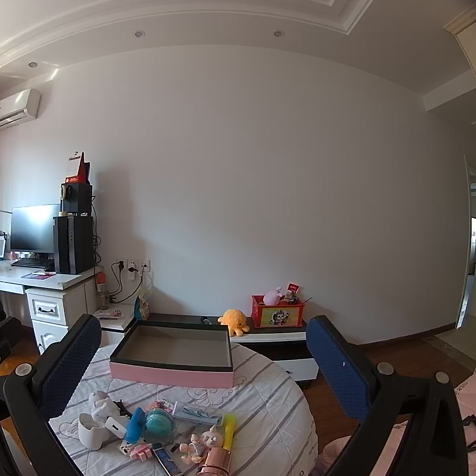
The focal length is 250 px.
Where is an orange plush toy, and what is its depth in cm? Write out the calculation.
Location: (235, 320)
Edges: (225, 311), (244, 334)
Span in pixels = √((244 − 225)² + (334 − 311)²) = 30 px
Real span ≈ 18.6 cm
Distance from the camera = focal length × real span / span in pixels = 250 × 18.6 / 30 = 155.0 cm
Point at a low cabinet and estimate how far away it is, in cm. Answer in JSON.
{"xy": [278, 341], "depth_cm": 134.6}
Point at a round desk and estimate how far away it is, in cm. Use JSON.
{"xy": [266, 421], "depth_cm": 36.9}
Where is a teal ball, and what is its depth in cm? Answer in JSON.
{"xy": [160, 425], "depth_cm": 31.6}
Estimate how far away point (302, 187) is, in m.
1.663
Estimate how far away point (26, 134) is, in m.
1.689
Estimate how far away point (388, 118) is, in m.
1.564
